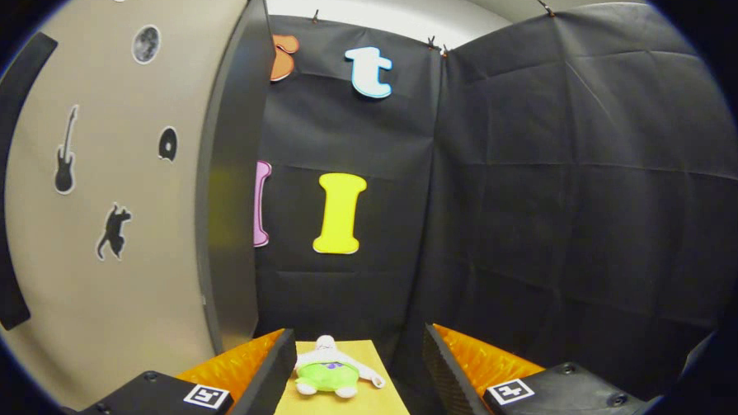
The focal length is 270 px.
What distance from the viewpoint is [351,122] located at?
2.861ft

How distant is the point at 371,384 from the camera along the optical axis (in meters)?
0.546

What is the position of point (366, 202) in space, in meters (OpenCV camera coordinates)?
(-0.008, -0.019, 0.907)

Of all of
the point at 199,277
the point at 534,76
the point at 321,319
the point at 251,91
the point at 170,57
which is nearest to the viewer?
the point at 170,57

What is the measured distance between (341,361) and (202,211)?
18.55 inches

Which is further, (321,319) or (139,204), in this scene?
(321,319)

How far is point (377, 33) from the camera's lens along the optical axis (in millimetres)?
907

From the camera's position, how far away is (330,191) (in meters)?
0.848

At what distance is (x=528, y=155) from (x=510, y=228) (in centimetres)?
25.2

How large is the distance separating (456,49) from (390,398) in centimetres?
141.1

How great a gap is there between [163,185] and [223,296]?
24.6 centimetres

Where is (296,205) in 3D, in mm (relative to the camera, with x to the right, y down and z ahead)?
(-228, -9, 808)

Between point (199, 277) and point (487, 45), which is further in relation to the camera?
point (487, 45)

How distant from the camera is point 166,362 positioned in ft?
0.580

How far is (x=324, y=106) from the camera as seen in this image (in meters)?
0.838

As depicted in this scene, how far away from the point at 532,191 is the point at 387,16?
1.066 m

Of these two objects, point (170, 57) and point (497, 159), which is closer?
point (170, 57)

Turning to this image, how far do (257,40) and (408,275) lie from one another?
0.995 metres

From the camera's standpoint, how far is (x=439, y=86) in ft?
3.244

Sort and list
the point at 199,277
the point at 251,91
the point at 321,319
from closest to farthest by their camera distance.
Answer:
the point at 199,277 < the point at 251,91 < the point at 321,319

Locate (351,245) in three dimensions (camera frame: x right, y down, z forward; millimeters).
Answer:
(-59, 148, 894)

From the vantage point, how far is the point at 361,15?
887 millimetres

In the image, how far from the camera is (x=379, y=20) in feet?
3.008
